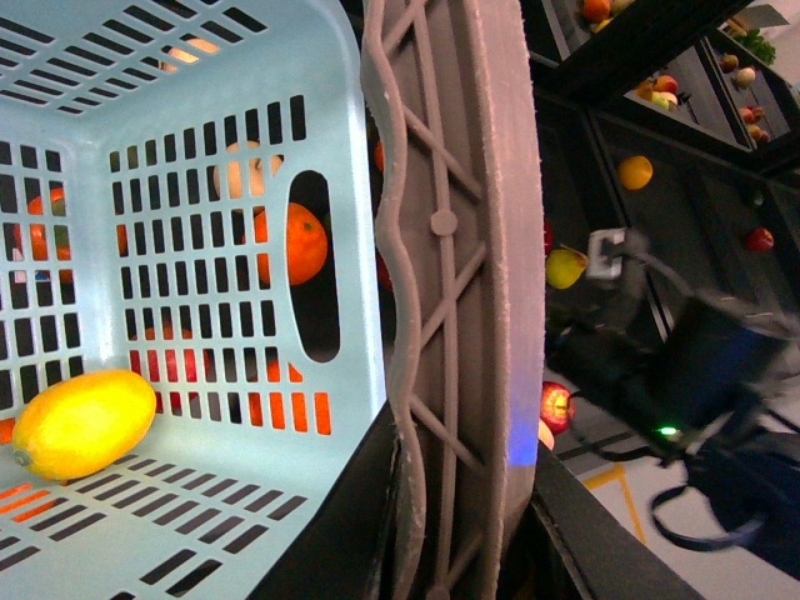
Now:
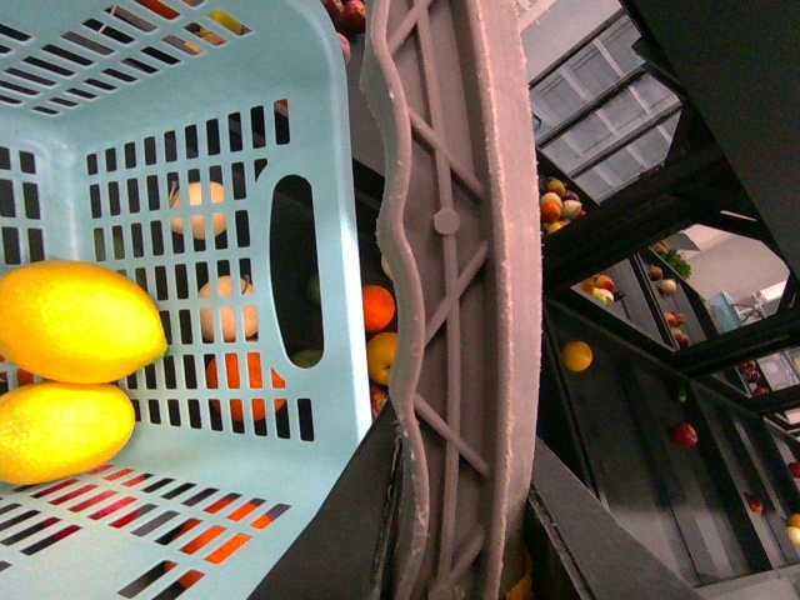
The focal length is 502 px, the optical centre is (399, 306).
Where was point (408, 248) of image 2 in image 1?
moved
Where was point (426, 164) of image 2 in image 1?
moved
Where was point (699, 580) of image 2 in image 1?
[769, 380]
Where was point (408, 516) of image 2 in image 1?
on the gripper
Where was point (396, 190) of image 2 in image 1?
moved
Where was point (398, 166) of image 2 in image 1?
moved
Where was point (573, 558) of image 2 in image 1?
on the gripper
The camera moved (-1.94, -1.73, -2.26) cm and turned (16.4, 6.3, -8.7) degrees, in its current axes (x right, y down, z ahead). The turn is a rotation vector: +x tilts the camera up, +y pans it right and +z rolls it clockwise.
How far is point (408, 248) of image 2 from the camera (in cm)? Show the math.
In image 1: it moved, so can't triangulate
Estimated depth: about 7.2 cm
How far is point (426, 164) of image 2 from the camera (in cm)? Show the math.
In image 1: it moved, so can't triangulate
Estimated depth: about 7.3 cm
